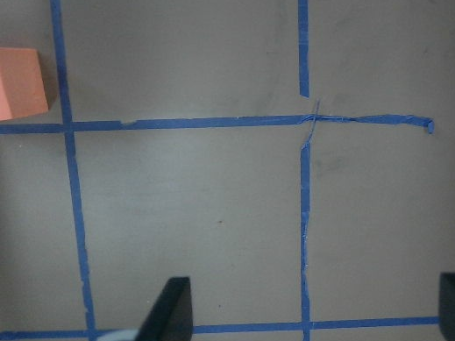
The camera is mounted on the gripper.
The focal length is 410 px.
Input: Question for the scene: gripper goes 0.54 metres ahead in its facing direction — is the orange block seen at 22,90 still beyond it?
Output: no
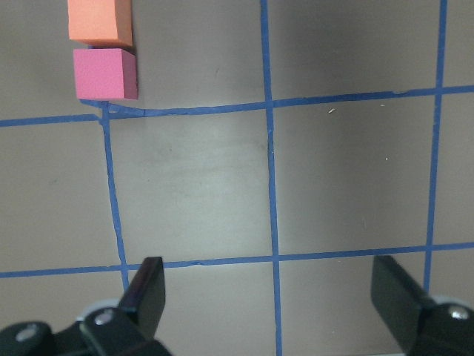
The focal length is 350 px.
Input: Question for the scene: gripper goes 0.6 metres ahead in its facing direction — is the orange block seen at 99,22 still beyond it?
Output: no
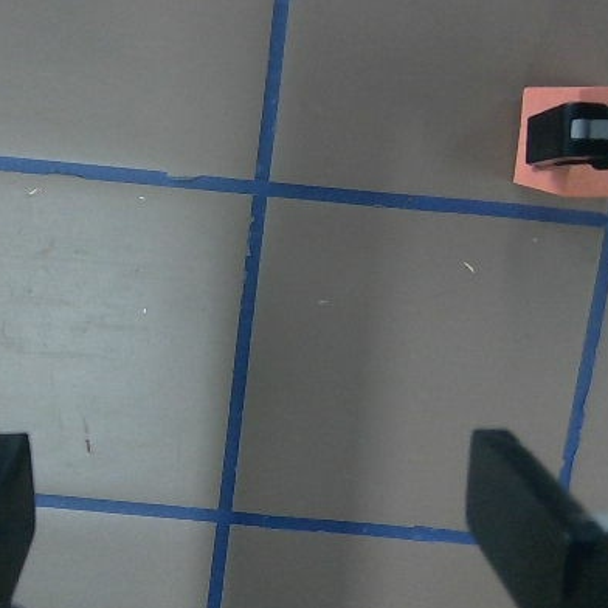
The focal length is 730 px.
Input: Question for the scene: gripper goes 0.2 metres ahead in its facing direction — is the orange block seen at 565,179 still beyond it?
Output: yes
